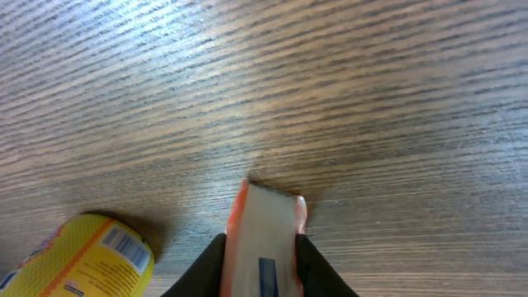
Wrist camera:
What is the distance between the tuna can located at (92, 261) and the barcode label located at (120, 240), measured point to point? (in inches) Roughly 0.6 inches in a straight line.
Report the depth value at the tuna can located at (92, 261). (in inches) Somewhere near 4.7 inches.
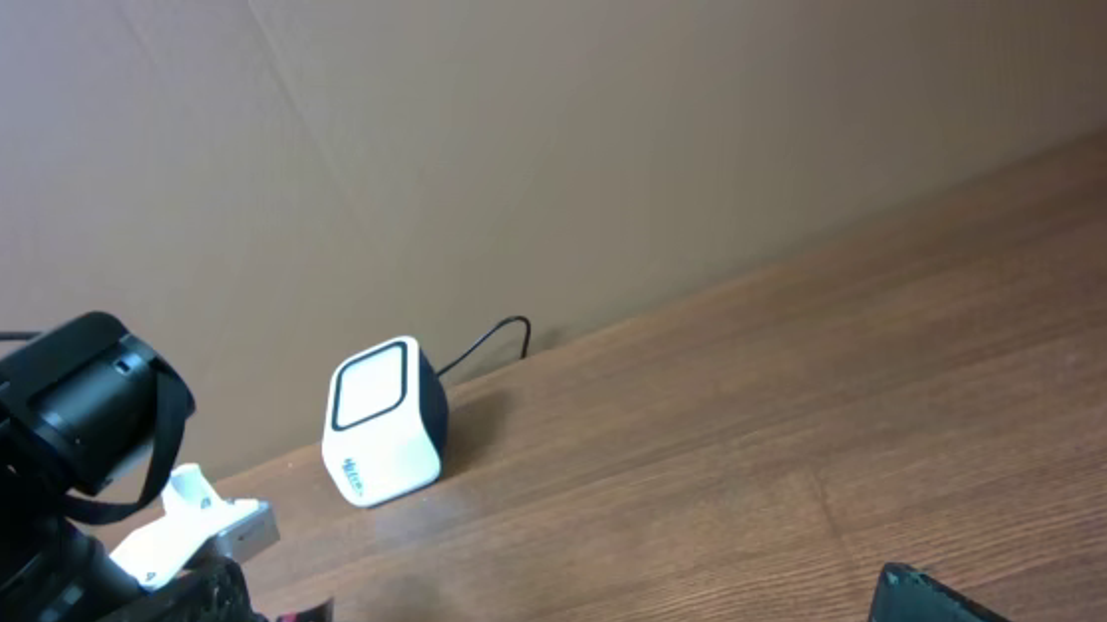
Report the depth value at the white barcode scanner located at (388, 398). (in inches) Somewhere near 20.5 inches.
